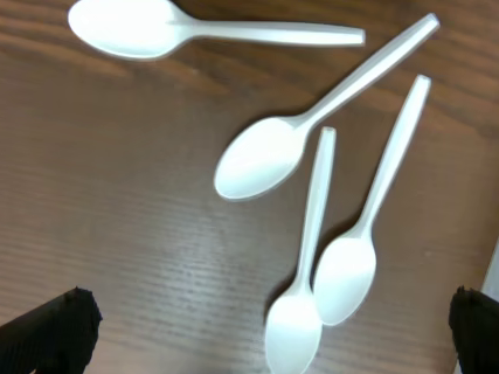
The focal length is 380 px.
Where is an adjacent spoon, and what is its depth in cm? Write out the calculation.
Position in the image: (125, 21)
Endpoints: (69, 23), (314, 23)
Apparent size = 314 - 69 = 245 px
True size ≈ 14.0 cm
Distance from the camera = focal length · true size / apparent size = 380 · 14.0 / 245 = 21.7 cm
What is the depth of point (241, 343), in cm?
26.2
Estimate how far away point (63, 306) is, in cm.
8.1
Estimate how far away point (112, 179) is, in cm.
23.9
